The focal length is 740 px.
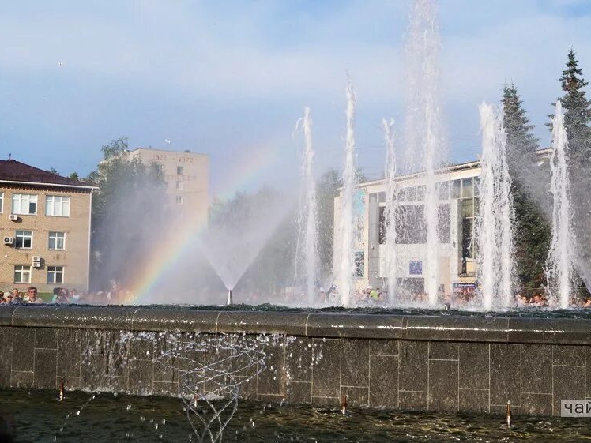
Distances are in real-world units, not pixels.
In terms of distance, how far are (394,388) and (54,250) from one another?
53631mm

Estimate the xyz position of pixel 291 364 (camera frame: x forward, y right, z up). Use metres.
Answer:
(8.44, -0.05, -1.64)

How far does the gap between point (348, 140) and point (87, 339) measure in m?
16.1

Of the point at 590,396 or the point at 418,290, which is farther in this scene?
the point at 418,290

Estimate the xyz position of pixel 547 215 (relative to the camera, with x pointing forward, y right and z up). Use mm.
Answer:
(37917, 13022, 327)

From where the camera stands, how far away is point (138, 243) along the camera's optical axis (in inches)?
2506

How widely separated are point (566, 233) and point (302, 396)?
20071mm

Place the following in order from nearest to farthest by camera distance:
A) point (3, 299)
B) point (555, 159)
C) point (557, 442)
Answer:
point (557, 442) < point (3, 299) < point (555, 159)

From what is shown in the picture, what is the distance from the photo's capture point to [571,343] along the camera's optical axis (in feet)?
25.0

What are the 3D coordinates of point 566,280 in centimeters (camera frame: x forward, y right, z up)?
(2427, 897, -196)

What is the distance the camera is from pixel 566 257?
82.6 ft

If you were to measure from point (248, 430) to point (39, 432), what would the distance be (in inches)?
79.1

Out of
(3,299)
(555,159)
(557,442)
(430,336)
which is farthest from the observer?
(555,159)

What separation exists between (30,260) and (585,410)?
54271 millimetres

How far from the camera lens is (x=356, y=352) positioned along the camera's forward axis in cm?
821

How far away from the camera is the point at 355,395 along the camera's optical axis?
8.15 m

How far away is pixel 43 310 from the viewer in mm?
9406

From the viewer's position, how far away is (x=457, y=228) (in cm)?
4922

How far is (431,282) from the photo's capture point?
70.5 feet

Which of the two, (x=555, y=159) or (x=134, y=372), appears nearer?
(x=134, y=372)

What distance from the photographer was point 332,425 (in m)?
7.38

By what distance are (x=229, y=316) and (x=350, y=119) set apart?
53.9 ft

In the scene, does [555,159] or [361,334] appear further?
[555,159]
